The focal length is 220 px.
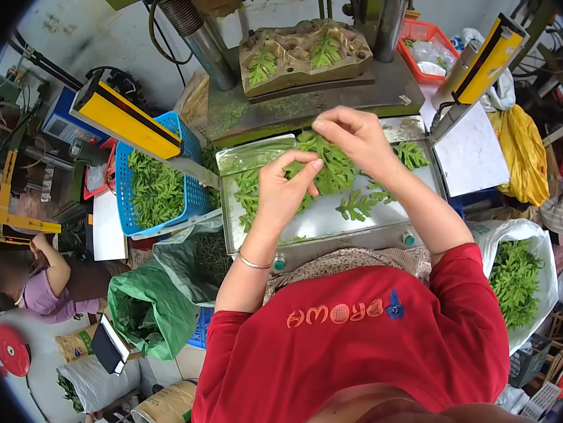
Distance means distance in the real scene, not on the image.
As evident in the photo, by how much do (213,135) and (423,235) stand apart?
434 mm

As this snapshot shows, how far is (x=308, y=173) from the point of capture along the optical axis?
0.267 meters

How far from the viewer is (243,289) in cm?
31.2

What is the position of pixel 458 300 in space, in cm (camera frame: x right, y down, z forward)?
(21.1, 10.9, 17.8)

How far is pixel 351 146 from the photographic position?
0.764 feet

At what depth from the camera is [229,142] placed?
0.433 meters

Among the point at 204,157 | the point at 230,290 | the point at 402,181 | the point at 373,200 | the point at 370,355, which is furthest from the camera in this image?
the point at 204,157

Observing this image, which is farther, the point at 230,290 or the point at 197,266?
the point at 197,266

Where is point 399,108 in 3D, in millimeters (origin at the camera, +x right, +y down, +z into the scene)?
(242, -215, 362)

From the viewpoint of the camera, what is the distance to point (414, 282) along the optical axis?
236 mm

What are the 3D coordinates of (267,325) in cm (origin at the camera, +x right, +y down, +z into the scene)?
(-1.9, 14.2, 24.4)

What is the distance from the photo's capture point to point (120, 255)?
0.666m

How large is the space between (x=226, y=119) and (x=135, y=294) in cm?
65.6

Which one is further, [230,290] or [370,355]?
[230,290]

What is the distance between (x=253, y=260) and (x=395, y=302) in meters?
0.202

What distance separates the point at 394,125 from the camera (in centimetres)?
42.5

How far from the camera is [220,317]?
30.9 cm

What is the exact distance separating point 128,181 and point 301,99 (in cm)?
64.5

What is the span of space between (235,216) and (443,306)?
44.9 cm

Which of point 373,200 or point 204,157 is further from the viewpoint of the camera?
point 204,157

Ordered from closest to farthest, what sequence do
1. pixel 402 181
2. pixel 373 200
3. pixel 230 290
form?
pixel 402 181
pixel 230 290
pixel 373 200

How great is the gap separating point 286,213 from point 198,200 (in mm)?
455

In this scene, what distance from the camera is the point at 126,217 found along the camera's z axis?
23.26 inches
